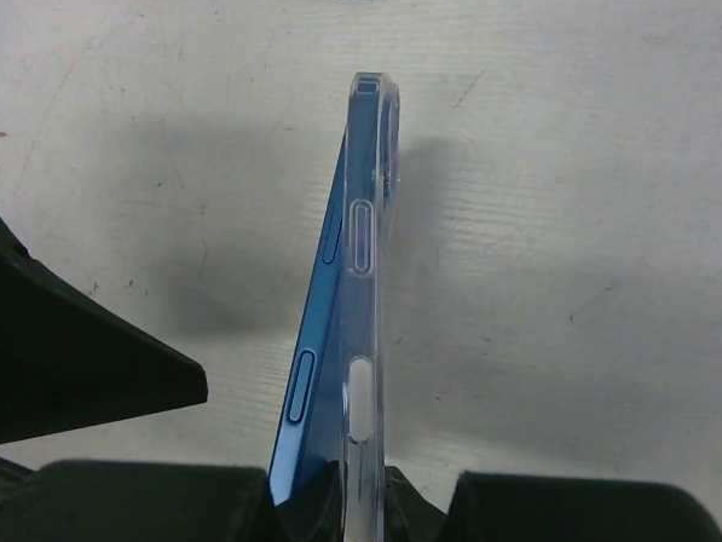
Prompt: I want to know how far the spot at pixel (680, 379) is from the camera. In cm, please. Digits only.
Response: 18

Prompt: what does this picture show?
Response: a blue phone partly out of a clear case, seen edge-on over a scuffed whitish surface with black gripper parts around it.

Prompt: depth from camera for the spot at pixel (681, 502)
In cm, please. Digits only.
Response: 3

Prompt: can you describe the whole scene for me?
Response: a blue phone sits at an angle to a clear case, with the side buttons and the case's cutout in view. black gripper parts show at the left and along the bottom. behind it all is a pale, worn surface with scratches and dark specks.

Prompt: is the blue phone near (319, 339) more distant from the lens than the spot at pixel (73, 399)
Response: No.

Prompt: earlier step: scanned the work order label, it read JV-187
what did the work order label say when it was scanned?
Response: the work order label read JV-187.

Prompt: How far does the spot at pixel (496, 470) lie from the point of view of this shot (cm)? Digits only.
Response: 20

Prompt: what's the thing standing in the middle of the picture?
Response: a blue phone with a clear case

